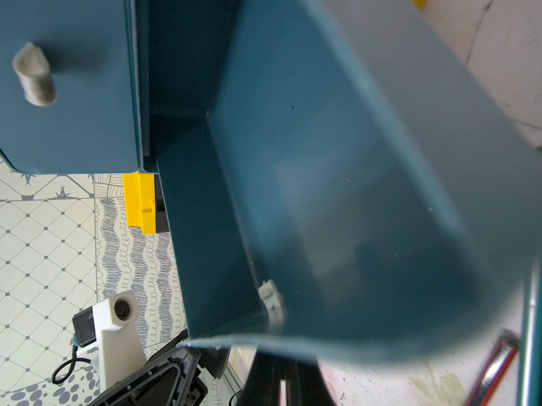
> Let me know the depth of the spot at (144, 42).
Estimated at 109 mm.
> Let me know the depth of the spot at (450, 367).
Estimated at 134 mm.
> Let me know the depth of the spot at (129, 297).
Estimated at 257 mm.
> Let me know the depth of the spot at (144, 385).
Estimated at 173 mm.
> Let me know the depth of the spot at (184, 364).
Estimated at 173 mm.
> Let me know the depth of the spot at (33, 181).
Estimated at 528 mm.
